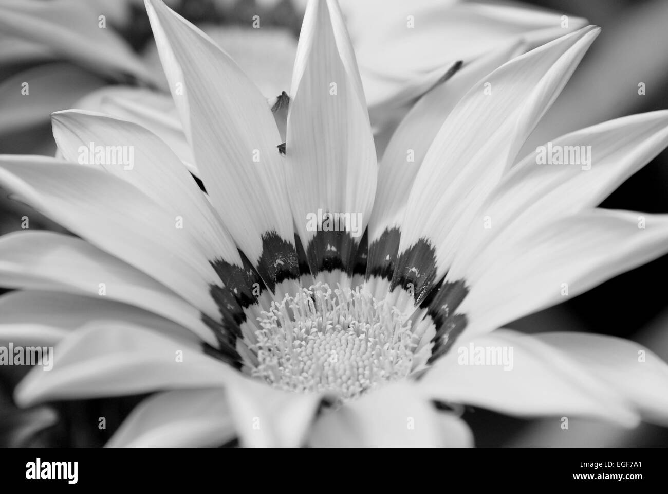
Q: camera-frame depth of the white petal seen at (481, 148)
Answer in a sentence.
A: The depth of the white petal seen at (481, 148) is 5.1 in.
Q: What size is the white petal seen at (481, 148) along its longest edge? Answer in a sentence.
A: Based on the photo, the length of the white petal seen at (481, 148) is estimated at 1.5 in.
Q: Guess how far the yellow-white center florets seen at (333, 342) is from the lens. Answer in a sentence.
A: The range from the camera to the yellow-white center florets seen at (333, 342) is 5.1 in.
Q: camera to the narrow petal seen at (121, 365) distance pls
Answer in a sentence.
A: The scene depth at the narrow petal seen at (121, 365) is 4.0 in.
